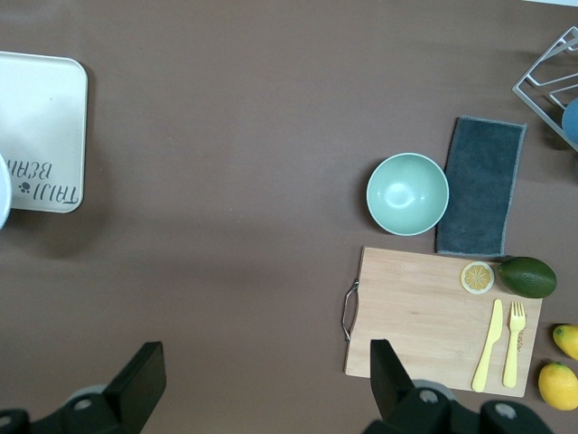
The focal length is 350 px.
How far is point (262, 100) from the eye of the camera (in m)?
0.602

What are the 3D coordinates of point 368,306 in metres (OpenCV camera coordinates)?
(0.139, 0.157, 0.621)

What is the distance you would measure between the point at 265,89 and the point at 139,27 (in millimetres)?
239

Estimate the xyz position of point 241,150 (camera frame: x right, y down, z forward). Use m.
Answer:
(-0.086, -0.118, 0.609)

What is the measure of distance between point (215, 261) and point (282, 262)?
0.120 m

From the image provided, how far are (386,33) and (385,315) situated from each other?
0.487 metres

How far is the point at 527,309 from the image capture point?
620mm

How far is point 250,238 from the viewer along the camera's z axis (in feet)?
2.040

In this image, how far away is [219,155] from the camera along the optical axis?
2.001 feet

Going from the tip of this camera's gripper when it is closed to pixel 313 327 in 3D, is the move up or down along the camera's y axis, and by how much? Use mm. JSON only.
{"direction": "down", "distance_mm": 139}

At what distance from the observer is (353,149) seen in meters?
0.608

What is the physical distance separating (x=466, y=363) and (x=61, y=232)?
0.766 meters

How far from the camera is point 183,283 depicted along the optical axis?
63.0cm

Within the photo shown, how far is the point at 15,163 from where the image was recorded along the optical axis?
0.612 meters

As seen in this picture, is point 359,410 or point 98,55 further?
point 359,410

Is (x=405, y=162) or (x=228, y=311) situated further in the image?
(x=228, y=311)

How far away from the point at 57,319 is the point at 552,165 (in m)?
0.932

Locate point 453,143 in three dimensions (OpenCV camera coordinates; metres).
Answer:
(0.282, -0.130, 0.601)

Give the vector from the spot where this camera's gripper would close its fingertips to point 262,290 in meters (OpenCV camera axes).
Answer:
(-0.041, 0.070, 0.466)

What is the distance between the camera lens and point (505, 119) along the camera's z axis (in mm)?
602

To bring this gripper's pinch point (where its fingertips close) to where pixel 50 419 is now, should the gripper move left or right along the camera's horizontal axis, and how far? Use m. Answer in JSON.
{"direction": "left", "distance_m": 0.061}

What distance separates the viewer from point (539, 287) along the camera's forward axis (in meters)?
0.553

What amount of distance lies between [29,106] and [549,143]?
35.84 inches

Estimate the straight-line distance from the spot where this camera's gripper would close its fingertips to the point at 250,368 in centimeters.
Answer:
52.9
